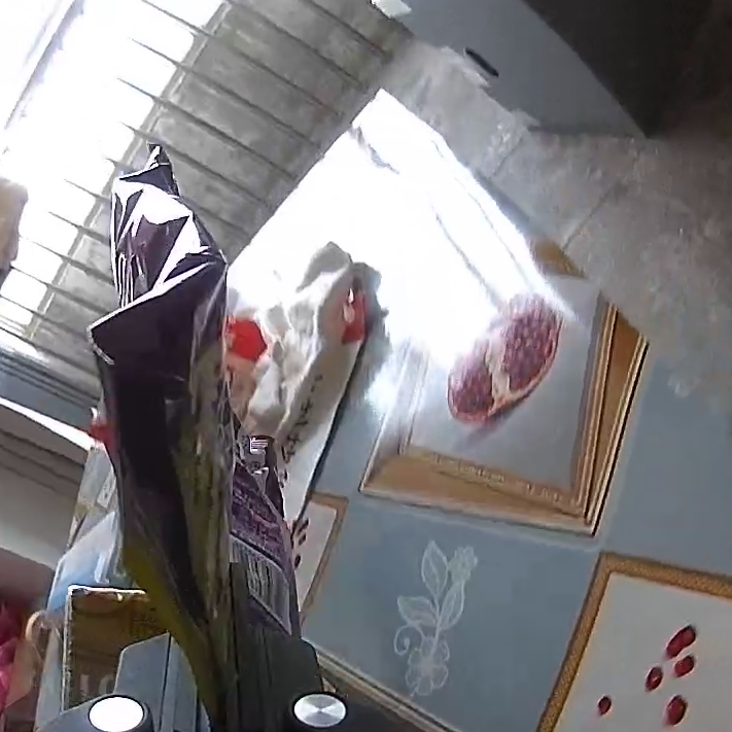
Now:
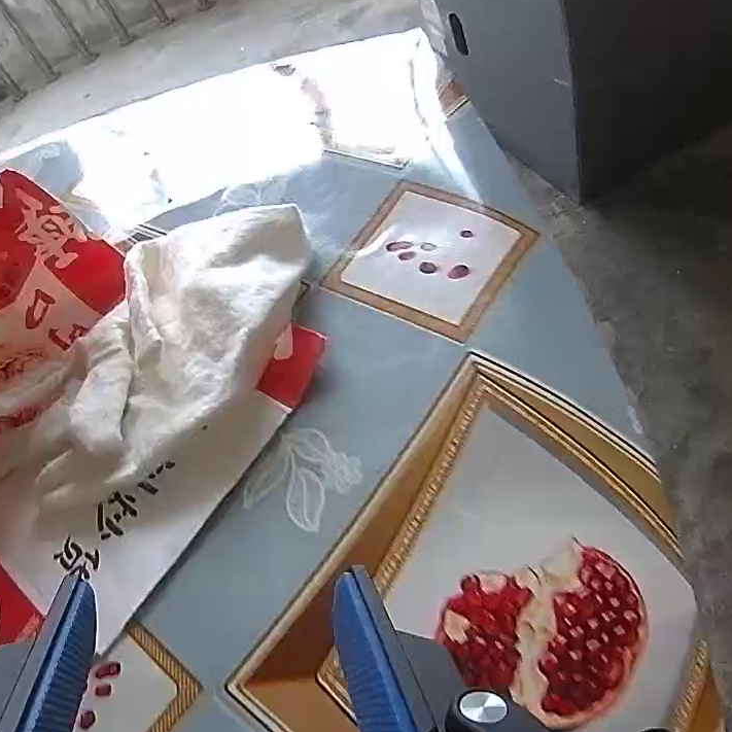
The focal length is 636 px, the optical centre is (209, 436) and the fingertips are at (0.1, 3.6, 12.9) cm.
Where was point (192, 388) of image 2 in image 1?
[305, 358]
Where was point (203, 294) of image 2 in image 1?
[296, 308]
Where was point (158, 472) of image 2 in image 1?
[304, 412]
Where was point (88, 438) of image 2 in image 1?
[260, 409]
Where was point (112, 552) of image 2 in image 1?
[292, 465]
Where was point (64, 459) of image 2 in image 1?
[255, 432]
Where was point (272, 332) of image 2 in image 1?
[336, 308]
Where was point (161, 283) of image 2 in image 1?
[283, 323]
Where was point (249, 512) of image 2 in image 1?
[355, 405]
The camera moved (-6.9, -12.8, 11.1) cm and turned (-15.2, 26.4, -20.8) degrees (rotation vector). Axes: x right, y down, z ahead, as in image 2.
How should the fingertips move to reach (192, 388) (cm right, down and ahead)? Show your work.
In image 1: (305, 358)
Lens distortion: small
With the camera's turn undone = (305, 358) rotated by (15.2, -26.4, 20.8) degrees = (64, 160)
Shift in y = 160 - 388 = -228 px
Pixels from centre = 160 - 436 = -276 px
Depth = (focal length × move down - pixels from centre × move ahead) / shift = (636 × (-12.8) - (-276) × 11.1) / (-228) = (-8140.8 - (-3063.6)) / (-228) = -5077.2 / (-228) = 22.3 cm
Right of the camera = (x - centre x) × depth / focal length = (192 - 209) × 22.3 / 636 = -0.6 cm
Down from the camera = (y - centre y) × depth / focal length = (388 - 436) × 22.3 / 636 = -1.7 cm
From the fingertips = (right, down, depth) - fingertips = (-0.6, -1.7, 22.3) - (0.1, 3.6, 12.9) = (-0.7, -5.3, 9.4) cm
Would the fingertips close on that exact spot? no
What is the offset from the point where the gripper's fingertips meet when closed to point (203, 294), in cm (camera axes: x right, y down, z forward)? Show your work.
In image 1: (296, 308)
Lens distortion: small
With the camera's turn undone = (296, 308) rotated by (15.2, -26.4, 20.8) degrees = (75, 101)
Shift in y = 101 - 294 = -193 px
Pixels from centre = 101 - 436 = -335 px
Depth = (focal length × move down - pixels from centre × move ahead) / shift = (636 × (-12.8) - (-335) × 11.1) / (-193) = (-8140.8 - (-3718.5)) / (-193) = -4422.3 / (-193) = 22.9 cm
Right of the camera = (x - centre x) × depth / focal length = (203 - 209) × 22.9 / 636 = -0.2 cm
Down from the camera = (y - centre y) × depth / focal length = (294 - 436) × 22.9 / 636 = -5.1 cm
From the fingertips = (right, down, depth) - fingertips = (-0.2, -5.1, 22.9) - (0.1, 3.6, 12.9) = (-0.3, -8.7, 10.0) cm
Would the fingertips close on that exact spot? no
